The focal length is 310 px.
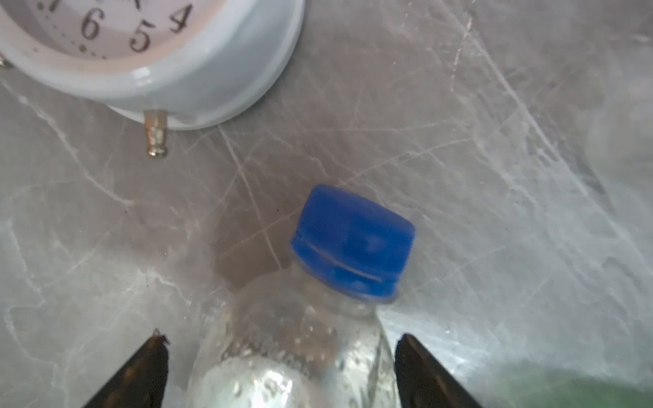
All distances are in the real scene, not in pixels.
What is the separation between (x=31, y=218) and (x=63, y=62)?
0.307ft

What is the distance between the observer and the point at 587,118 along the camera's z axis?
11.4cm

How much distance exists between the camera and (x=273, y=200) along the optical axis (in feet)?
0.381

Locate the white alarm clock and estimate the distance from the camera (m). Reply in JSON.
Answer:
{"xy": [119, 3], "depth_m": 0.067}

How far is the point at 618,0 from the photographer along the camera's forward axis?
0.107 meters

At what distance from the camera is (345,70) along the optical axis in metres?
0.108

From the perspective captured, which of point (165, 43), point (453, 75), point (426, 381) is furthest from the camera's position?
point (453, 75)

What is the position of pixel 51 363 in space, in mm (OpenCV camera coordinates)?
(-124, 67, 127)

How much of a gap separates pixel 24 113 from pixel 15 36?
0.072 meters

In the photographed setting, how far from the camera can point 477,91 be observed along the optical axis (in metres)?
0.111

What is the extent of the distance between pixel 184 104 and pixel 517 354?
141mm

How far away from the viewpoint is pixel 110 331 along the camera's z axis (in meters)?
0.125

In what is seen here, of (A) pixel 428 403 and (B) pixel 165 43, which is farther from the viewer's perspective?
(A) pixel 428 403

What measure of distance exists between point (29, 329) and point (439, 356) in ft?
0.569

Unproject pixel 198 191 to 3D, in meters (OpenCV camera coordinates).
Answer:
(-0.051, -0.005, 0.115)

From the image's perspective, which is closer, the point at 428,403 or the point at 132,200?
the point at 428,403

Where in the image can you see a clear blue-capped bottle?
[296, 394]

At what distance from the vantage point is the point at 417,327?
4.97 inches

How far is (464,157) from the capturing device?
0.115 meters
